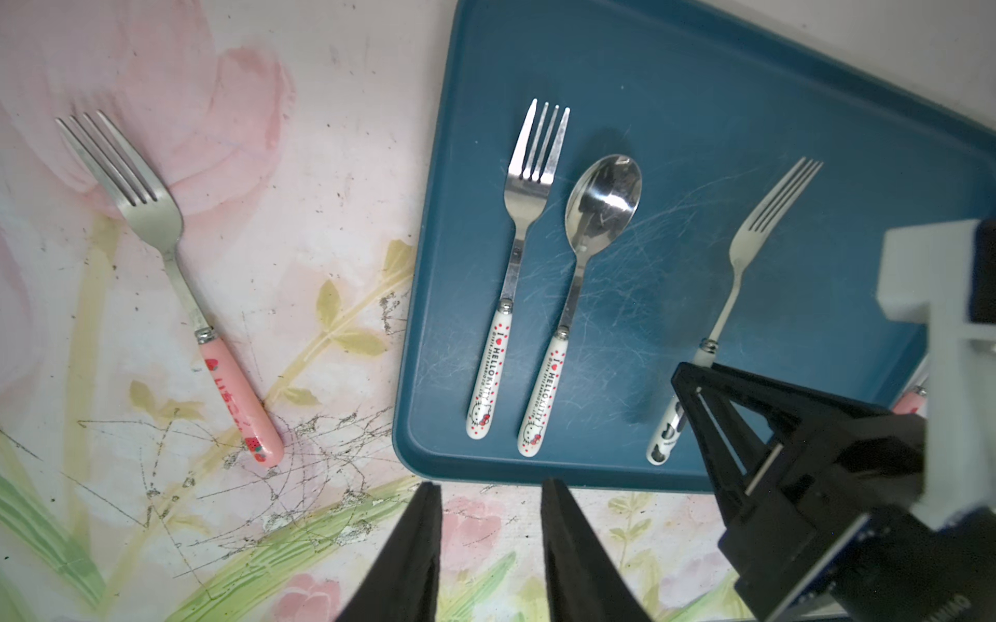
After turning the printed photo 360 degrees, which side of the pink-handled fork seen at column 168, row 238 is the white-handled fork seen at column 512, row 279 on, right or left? Right
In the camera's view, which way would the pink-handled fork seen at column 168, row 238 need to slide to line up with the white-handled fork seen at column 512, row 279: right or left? Right
